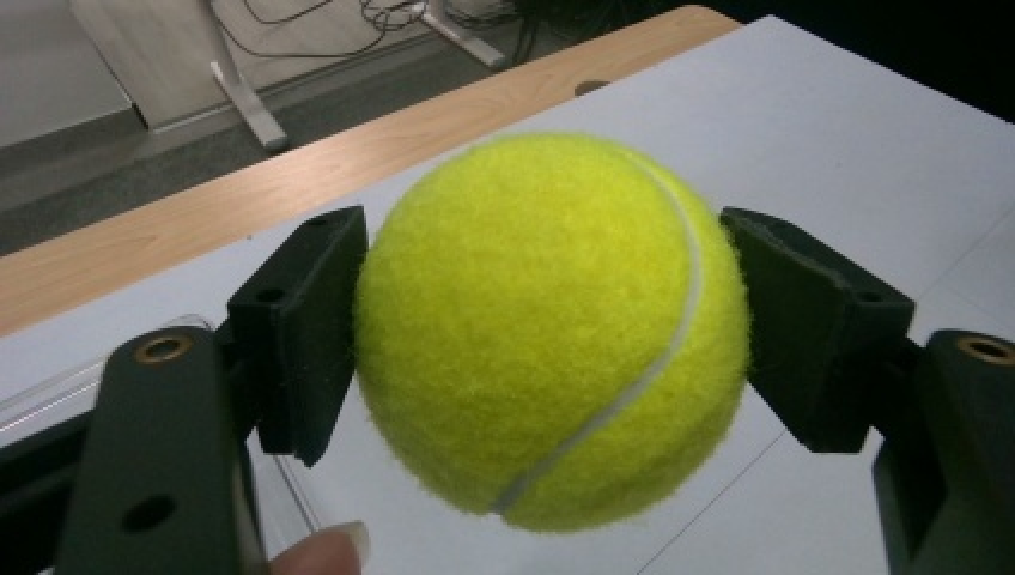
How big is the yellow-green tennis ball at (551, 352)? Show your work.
Real size ≈ 6.9 cm
Edges: (551, 135), (551, 530)
Apparent size = 530 - 135 = 395 px
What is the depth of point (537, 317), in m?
0.076
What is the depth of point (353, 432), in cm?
26.4
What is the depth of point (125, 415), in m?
0.062
